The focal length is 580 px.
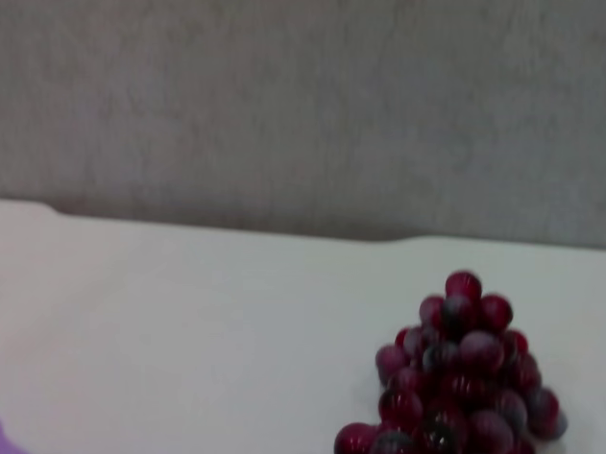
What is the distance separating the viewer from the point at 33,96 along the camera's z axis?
586mm

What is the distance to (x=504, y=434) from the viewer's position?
0.23 meters

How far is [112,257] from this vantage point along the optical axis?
0.49 m

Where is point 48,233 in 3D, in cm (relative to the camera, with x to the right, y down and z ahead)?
(-23.2, 0.6, 53.7)

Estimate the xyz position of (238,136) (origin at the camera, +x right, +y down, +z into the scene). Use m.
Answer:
(-0.060, -0.084, 0.543)

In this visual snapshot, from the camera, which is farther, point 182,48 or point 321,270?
point 182,48

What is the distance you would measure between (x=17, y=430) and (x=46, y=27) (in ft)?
1.28

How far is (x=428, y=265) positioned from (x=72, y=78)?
0.38 m

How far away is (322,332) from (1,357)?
198 millimetres

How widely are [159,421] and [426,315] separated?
149 mm

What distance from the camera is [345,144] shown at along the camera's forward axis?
1.689ft

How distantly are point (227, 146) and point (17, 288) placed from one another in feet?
0.71

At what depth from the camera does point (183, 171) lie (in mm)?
575

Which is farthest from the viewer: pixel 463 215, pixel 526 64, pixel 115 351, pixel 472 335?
pixel 463 215

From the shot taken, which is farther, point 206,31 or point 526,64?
point 206,31

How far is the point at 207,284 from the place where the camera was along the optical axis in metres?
0.44

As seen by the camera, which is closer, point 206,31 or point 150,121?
point 206,31

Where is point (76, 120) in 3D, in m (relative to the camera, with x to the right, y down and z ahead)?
(-0.224, -0.106, 0.584)

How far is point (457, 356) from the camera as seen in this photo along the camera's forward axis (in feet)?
0.82

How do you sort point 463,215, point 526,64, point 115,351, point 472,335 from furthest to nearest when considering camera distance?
point 463,215
point 526,64
point 115,351
point 472,335

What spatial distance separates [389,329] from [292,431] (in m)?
0.11

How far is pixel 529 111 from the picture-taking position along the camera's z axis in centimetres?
45.6

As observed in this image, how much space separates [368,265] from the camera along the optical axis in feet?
1.51
